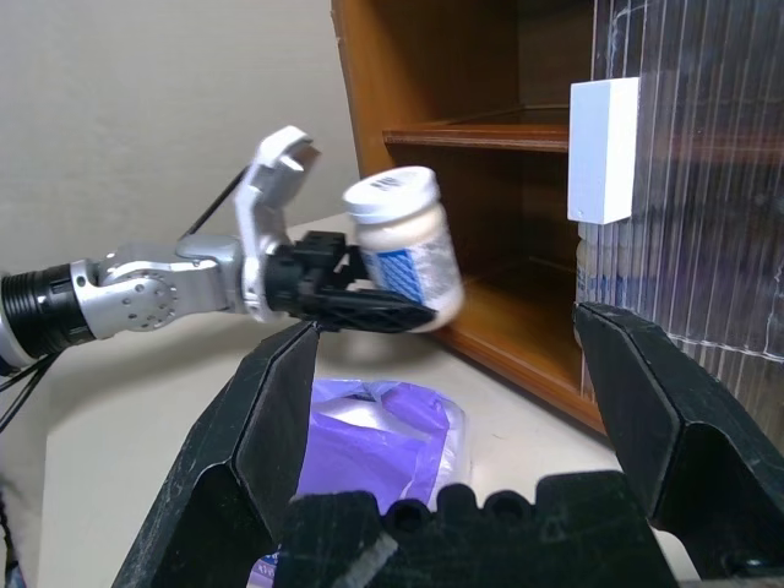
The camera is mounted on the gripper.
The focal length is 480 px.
width (the white bottle @ (404, 239)) (inches):
2.1
the white bottle @ (404, 239) length estimate (inches):
4.0
the white bottle @ (404, 239) depth (from camera) (inches):
10.9
